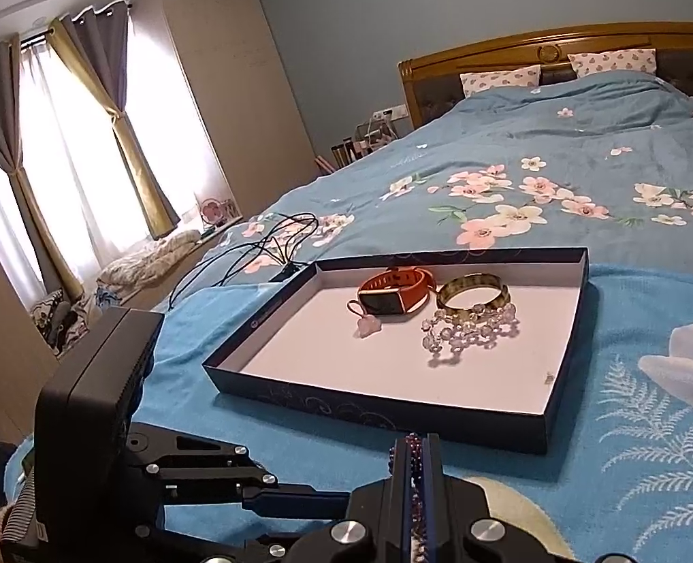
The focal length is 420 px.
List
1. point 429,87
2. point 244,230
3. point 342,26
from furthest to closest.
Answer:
point 342,26, point 429,87, point 244,230

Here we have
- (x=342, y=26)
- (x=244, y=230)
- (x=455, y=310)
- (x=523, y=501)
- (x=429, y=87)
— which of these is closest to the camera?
(x=523, y=501)

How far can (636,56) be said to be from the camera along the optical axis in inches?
54.63

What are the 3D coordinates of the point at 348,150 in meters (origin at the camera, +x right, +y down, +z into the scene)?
(-0.004, -0.851, 2.635)

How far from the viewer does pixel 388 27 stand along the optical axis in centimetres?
228.8

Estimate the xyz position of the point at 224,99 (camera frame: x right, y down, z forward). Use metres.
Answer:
(-0.841, -1.226, 2.537)

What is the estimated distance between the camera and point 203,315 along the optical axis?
57.0cm

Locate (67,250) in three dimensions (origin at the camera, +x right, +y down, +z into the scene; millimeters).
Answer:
(-1711, -261, 2137)

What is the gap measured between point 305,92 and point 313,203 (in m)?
1.972

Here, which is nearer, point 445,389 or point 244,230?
point 445,389

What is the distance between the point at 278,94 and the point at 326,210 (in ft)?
6.747

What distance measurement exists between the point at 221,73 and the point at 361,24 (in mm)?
955

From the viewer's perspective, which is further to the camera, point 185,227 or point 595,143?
point 185,227

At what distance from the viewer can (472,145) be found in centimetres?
110.2

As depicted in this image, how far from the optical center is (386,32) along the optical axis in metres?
2.316

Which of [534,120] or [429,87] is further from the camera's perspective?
[429,87]

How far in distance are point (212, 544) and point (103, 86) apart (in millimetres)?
2907

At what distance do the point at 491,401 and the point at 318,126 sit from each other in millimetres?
3062

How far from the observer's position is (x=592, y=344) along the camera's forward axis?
24.5 cm

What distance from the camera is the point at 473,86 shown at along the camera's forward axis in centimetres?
198.8

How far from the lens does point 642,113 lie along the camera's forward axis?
1.214m

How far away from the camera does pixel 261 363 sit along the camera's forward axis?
1.277ft

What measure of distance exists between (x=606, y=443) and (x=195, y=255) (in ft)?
8.196
